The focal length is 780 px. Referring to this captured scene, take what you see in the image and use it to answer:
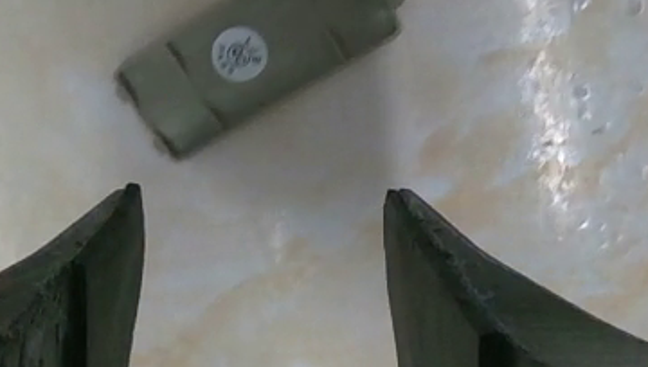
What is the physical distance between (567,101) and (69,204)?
109 millimetres

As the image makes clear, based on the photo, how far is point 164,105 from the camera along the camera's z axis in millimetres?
161

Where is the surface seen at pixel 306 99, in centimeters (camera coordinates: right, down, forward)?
(-0.4, -1.8, 16.1)

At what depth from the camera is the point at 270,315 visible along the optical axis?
18.2 cm

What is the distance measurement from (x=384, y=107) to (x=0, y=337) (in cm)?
9.8

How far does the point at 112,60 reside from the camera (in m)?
0.157

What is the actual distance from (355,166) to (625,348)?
3.55 inches

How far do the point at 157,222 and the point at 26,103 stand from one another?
38 millimetres

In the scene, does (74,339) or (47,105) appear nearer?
(74,339)

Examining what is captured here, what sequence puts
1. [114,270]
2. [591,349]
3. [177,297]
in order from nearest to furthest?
[591,349]
[114,270]
[177,297]

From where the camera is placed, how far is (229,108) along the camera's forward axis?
161 mm

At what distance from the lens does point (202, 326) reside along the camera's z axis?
0.183 meters

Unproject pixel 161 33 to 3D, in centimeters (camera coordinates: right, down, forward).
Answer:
(-3.3, -3.1, 15.5)

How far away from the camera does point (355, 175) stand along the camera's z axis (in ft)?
0.550

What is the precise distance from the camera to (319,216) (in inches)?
6.76

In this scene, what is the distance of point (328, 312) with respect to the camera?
18.2cm

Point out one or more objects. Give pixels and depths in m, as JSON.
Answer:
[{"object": "small grey cover", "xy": [261, 44], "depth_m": 0.156}]

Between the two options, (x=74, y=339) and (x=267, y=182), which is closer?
(x=74, y=339)
